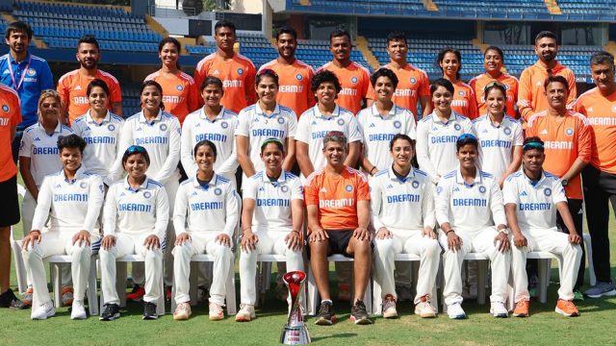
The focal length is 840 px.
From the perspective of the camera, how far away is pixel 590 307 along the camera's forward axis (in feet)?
23.1

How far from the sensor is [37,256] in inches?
263

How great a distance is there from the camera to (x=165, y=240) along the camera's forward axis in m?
7.00

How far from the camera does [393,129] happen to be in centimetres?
768

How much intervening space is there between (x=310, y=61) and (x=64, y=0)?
23889 mm

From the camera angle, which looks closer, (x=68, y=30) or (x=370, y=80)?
(x=370, y=80)

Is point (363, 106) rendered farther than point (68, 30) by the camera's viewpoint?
No

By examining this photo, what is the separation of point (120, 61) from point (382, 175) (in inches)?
1103

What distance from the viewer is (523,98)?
27.3 feet

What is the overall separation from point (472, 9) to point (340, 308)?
3663 centimetres

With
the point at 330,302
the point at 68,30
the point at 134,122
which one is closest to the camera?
the point at 330,302

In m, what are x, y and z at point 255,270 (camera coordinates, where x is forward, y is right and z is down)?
(6.70, -0.42, 0.78)

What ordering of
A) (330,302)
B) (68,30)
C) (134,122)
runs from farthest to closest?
(68,30) → (134,122) → (330,302)

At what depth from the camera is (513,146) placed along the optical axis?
765cm

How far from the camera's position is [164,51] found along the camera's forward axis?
8.26m

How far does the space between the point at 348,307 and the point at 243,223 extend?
45.9 inches

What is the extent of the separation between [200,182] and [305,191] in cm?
89

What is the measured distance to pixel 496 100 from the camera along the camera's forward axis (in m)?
7.56

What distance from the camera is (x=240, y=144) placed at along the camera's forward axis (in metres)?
7.64

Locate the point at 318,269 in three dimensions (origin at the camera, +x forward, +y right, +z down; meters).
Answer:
(6.62, 0.08, 0.76)

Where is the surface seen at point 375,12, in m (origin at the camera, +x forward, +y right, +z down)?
(40.82, 3.28, -7.75)

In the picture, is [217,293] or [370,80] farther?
[370,80]

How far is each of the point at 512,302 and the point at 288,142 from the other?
2474 millimetres
